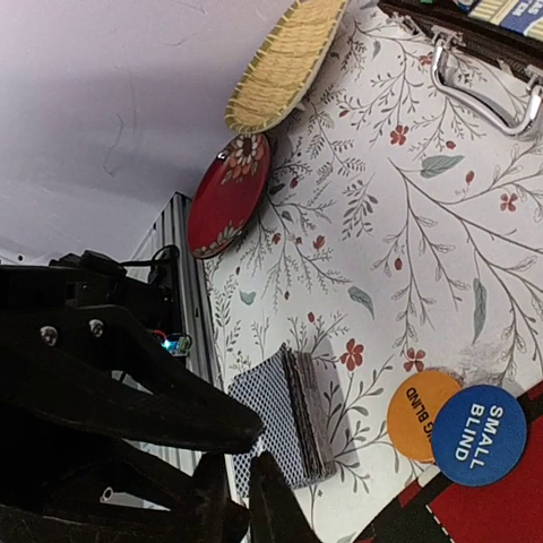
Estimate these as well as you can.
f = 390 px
From where this photo was taken, how far away is the orange BIG BLIND button near (419, 398)? Report lengths in centimetres. Round it.
18 centimeters
Where is the orange BIG BLIND button near (419, 398) left-right relative to the gripper fingers, and how far? Report lengths in centimetres. Round it.
10 centimeters to the right
how far do the fingers have to go forward to get to the blue button near (480, 427)
Report lengths in centimetres. Round it.
4 centimeters
For alignment with the blue button near (480, 427), what lateral step should the arm take? Report lengths in centimetres. Round it.
11 centimeters to the right
